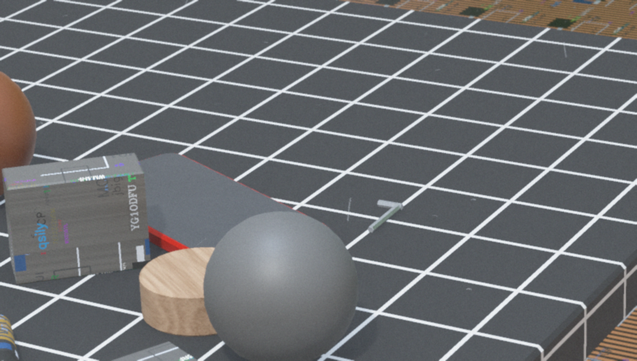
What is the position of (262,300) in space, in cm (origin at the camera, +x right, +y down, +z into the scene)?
(-2.3, 5.0, 89.0)

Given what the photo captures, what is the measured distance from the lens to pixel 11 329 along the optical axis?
3.121 feet

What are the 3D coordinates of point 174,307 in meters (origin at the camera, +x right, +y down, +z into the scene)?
(-0.064, 0.057, 0.954)

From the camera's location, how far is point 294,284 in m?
0.890

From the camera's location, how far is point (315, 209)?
3.571 ft

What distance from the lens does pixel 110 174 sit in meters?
1.010

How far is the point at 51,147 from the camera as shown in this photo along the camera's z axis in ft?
3.887

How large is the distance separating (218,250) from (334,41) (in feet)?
1.454

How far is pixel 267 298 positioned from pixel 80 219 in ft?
0.511

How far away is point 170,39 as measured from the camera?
1.352 meters

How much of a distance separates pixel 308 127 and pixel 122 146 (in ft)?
0.340

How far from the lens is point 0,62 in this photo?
1.322 metres

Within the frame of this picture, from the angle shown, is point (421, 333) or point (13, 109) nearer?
point (421, 333)

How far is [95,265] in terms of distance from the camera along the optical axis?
102.2 cm

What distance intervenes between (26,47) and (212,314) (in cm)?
48.1

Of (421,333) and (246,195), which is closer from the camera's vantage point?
(421,333)

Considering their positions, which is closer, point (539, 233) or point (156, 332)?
point (156, 332)
